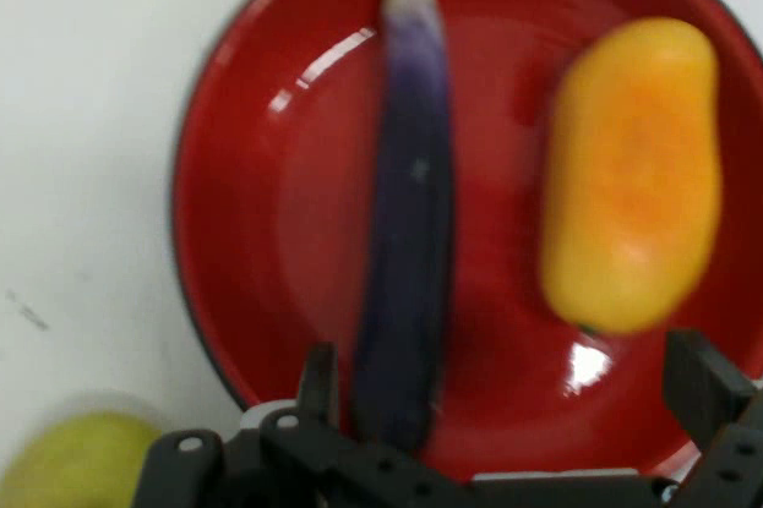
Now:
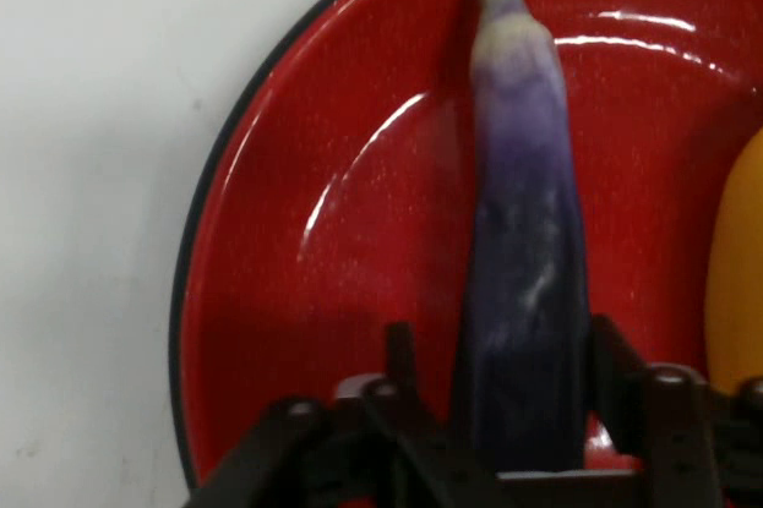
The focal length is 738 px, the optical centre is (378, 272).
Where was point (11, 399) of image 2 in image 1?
[86, 236]
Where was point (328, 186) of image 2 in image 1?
[295, 102]
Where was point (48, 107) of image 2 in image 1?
[120, 49]
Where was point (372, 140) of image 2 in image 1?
[326, 72]
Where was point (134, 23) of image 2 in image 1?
out of view
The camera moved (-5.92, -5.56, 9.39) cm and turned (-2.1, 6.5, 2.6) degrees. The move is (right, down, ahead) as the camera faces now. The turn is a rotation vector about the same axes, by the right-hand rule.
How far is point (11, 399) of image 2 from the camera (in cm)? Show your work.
Same point in image 1: (86, 236)
Lens distortion: small
Corrected for the turn = (86, 236) rotated by (2.1, -6.5, -2.6) degrees = (-19, 222)
Shift in y = 222 - 399 = -177 px
Pixels from centre = 222 - 272 = -50 px
Depth = (focal length * move down - pixels from centre * move ahead) / shift = (738 * (-5.56) - (-50) * 9.39) / (-177) = (-4103.28 - (-469.5)) / (-177) = -3633.78 / (-177) = 20.5 cm
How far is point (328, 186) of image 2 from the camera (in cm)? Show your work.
Same point in image 1: (295, 102)
Lens distortion: small
Corrected for the turn = (295, 102) rotated by (2.1, -6.5, -2.6) degrees = (199, 75)
Shift in x = 199 - 328 = -129 px
Pixels from centre = 199 - 378 = -179 px
Depth = (focal length * move right - pixels from centre * move ahead) / shift = (738 * (-5.92) - (-179) * 9.39) / (-129) = (-4368.96 - (-1680.81)) / (-129) = -2688.15 / (-129) = 20.8 cm
